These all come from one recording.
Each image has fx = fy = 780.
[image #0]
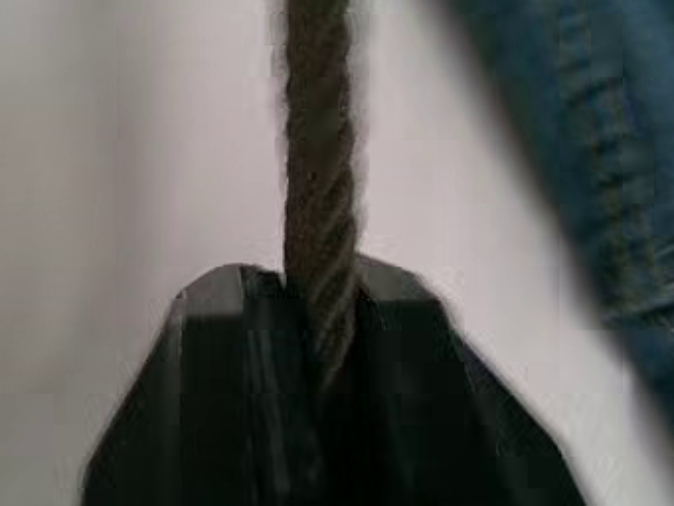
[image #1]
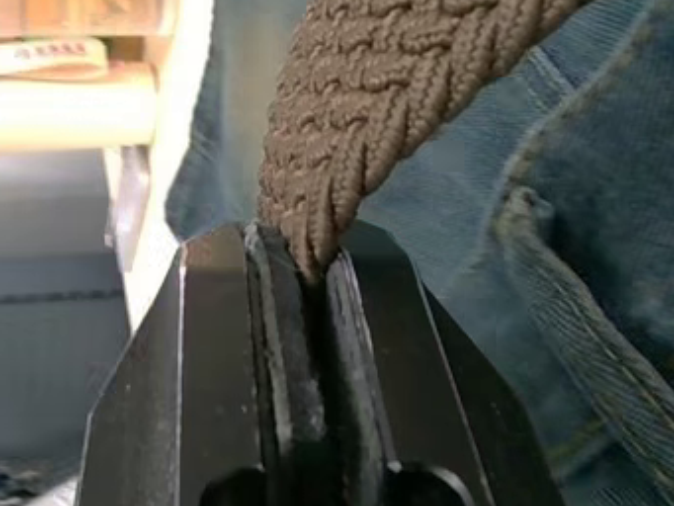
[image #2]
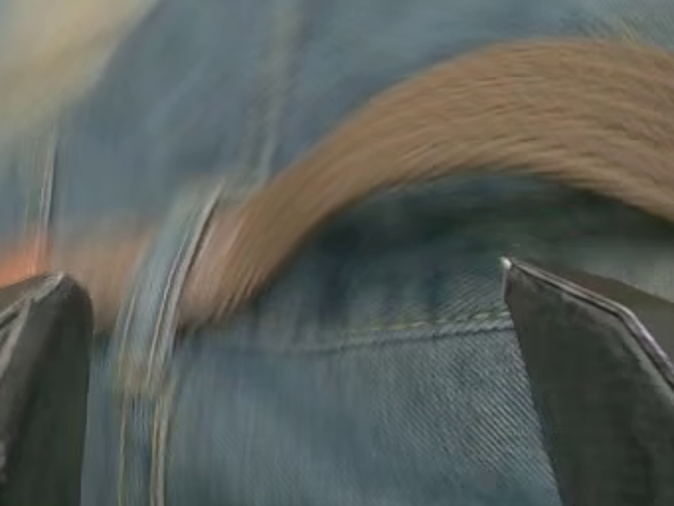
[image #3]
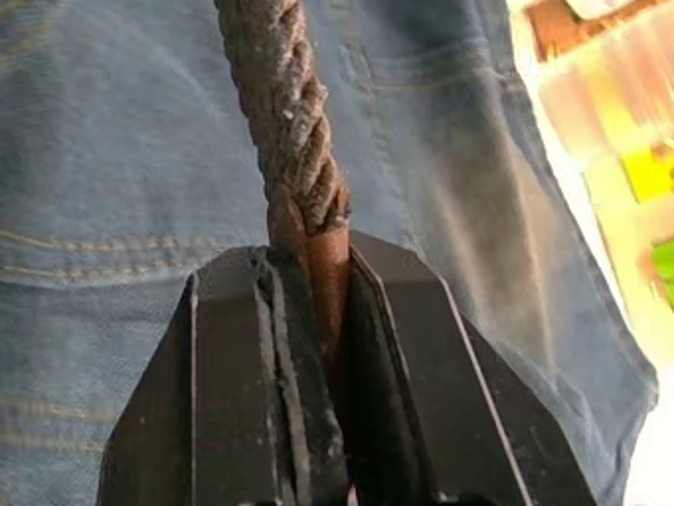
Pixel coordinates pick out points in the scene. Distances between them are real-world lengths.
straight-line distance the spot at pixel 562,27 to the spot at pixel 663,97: 4 inches
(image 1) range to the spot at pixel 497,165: 7 inches
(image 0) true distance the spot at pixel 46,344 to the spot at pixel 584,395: 5 inches
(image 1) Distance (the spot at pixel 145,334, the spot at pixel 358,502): 1 inch
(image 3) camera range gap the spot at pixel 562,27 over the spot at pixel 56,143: 13 inches
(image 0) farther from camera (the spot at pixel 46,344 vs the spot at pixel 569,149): The spot at pixel 569,149
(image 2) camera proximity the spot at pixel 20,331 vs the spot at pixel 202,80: The spot at pixel 20,331
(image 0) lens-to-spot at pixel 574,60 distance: 7 inches
